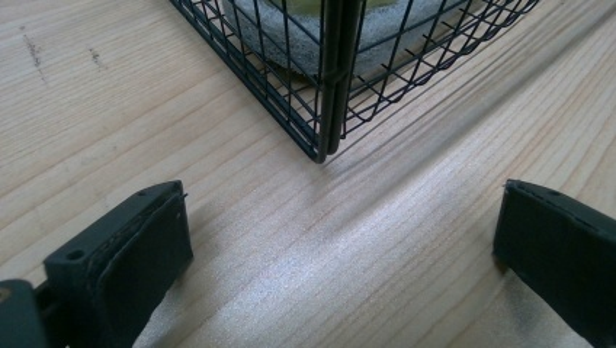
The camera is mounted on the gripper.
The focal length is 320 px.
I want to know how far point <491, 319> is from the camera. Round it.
Around 9 cm.
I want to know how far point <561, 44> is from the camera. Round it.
Around 14 cm.
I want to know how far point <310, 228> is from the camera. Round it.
Around 10 cm.
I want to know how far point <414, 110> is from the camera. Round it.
Around 12 cm.
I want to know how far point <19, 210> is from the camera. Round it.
Around 10 cm.
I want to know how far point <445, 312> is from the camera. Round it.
Around 9 cm.
